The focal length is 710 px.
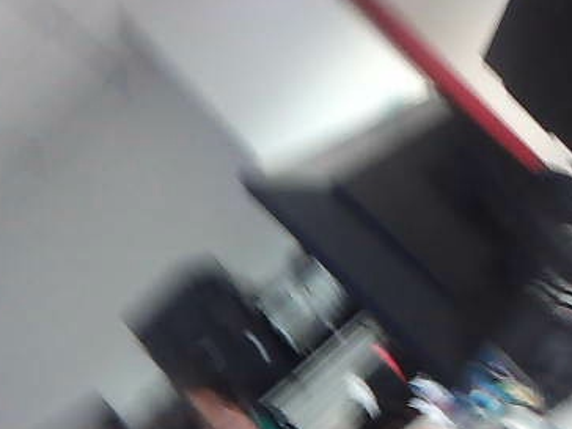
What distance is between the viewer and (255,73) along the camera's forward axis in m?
3.348

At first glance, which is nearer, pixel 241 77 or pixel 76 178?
pixel 241 77

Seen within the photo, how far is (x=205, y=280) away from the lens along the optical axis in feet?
12.372

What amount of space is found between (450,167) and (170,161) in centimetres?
294.5

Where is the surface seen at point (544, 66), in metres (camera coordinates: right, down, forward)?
(0.481, -0.275, 1.320)

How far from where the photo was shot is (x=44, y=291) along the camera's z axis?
3.910 metres

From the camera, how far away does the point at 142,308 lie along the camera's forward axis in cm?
380.8

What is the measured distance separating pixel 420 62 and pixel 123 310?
1994 mm

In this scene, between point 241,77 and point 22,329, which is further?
point 22,329

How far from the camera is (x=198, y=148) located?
3857 millimetres

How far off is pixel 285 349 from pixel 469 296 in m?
2.815

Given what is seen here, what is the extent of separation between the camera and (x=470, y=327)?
0.881m

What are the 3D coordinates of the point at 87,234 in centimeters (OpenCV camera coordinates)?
(-105.5, 11.3, 390.3)

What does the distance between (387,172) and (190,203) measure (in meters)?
2.966

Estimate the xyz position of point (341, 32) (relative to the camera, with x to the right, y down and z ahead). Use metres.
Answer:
(0.257, -0.830, 3.311)

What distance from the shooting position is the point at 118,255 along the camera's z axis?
3.876m

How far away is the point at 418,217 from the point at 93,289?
320.5 cm

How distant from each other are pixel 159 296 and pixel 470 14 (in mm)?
2072

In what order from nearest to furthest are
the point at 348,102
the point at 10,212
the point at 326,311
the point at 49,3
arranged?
the point at 49,3, the point at 348,102, the point at 326,311, the point at 10,212

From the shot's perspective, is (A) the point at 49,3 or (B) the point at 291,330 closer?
(A) the point at 49,3

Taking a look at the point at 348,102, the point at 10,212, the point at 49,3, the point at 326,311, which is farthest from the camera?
the point at 10,212

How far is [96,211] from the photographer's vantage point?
390.5 centimetres

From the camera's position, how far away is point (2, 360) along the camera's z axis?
3.910 metres
